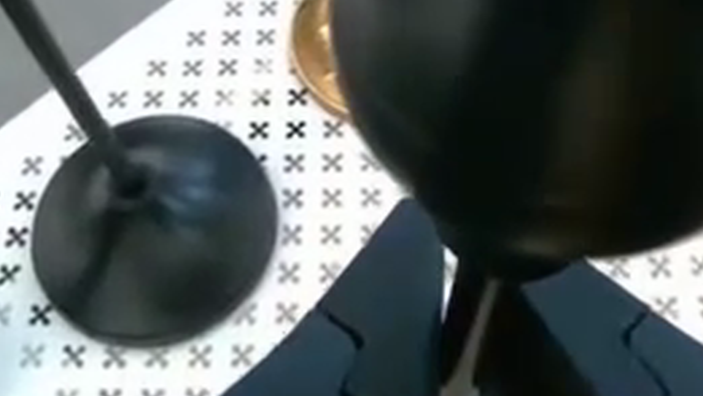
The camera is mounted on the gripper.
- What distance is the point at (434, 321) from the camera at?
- 0.075 metres
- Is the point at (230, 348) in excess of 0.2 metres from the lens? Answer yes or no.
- yes
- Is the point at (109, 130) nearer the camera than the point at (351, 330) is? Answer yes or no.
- no
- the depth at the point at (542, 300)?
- 0.078 metres
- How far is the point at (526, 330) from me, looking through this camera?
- 0.076 metres
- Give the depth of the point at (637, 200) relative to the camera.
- 0.063 metres
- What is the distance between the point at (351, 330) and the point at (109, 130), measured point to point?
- 0.166 metres
